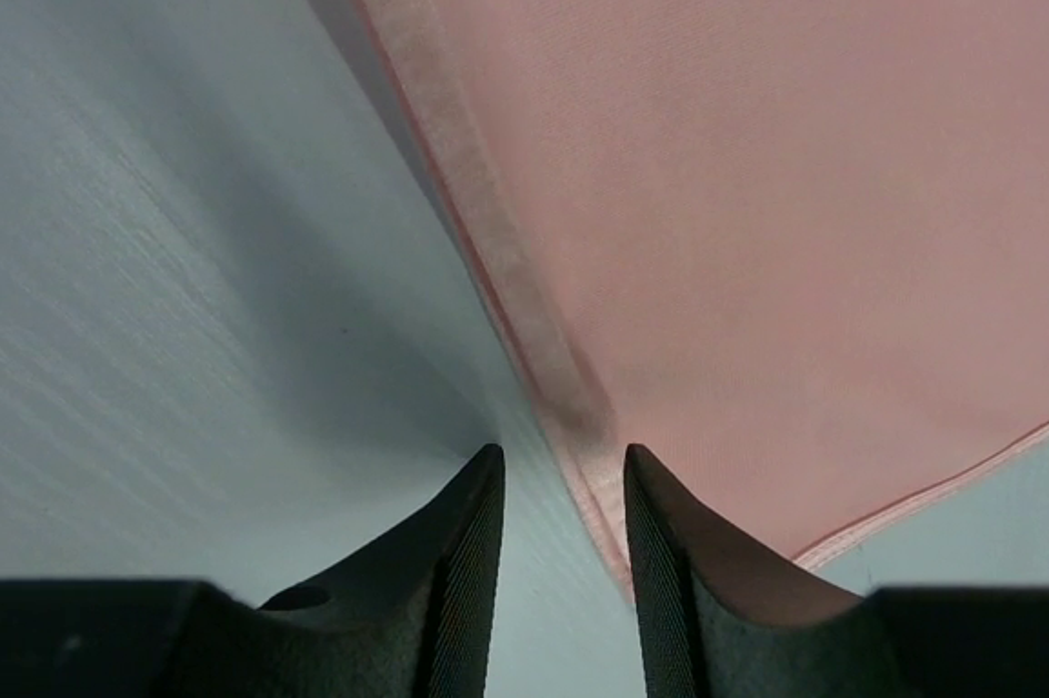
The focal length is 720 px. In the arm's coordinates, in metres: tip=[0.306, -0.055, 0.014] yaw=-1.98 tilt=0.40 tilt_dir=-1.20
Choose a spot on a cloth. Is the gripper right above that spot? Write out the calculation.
Cloth: at (802, 202)
Spot straight below the gripper: (550, 441)
Error right in the picture ≈ 0.051 m
Error up in the picture ≈ 0.049 m
Picture right, in the arm's axes = (cos(yaw), sin(yaw)) = (cos(-1.98), sin(-1.98)) = (-0.398, -0.917)
Picture up, in the arm's axes = (-sin(yaw), cos(yaw)) = (0.917, -0.398)
Move = error right * picture right + error up * picture up = 0.051 * (-0.398, -0.917) + 0.049 * (0.917, -0.398) = (0.025, -0.066) m
Goal = tip + move = (0.306, -0.055) + (0.025, -0.066) = (0.331, -0.121) m
Length of the move = sqrt(0.025^2 + (-0.066)^2) = 0.071 m
Lined up (within 0.02 m)? 0.071 >= 0.02, so no
